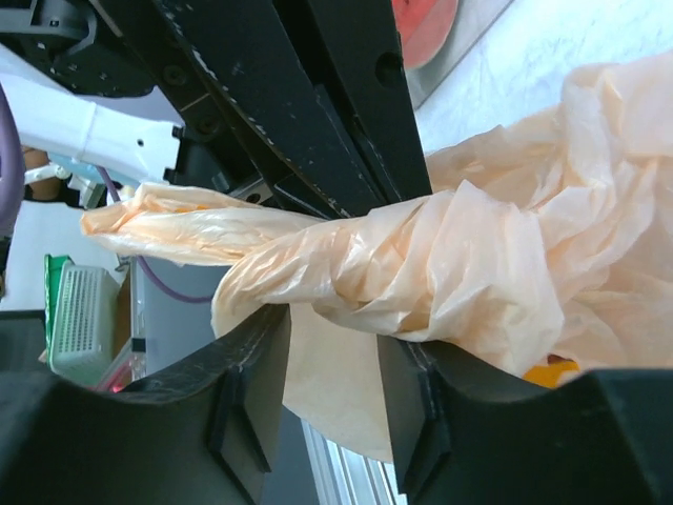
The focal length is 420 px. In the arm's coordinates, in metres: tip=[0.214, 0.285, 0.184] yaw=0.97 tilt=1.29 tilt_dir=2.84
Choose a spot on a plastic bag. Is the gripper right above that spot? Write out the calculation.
Plastic bag: at (536, 255)
Spot straight below the gripper: (534, 336)
Offset right in the picture: about 0.075 m
Offset up in the picture: about 0.002 m
Picture right, in the arm's axes = (cos(yaw), sin(yaw)) = (cos(0.97), sin(0.97)) = (0.565, 0.825)
Picture up, in the arm's axes = (-sin(yaw), cos(yaw)) = (-0.825, 0.565)
Move = offset right * picture right + offset up * picture up = 0.075 * (0.565, 0.825) + 0.002 * (-0.825, 0.565) = (0.041, 0.063) m
Target = tip + move = (0.214, 0.285) + (0.041, 0.063) = (0.255, 0.348) m
Distance to move = sqrt(0.041^2 + 0.063^2) = 0.075 m
Lined up (within 0.02 m)? 0.075 >= 0.02, so no
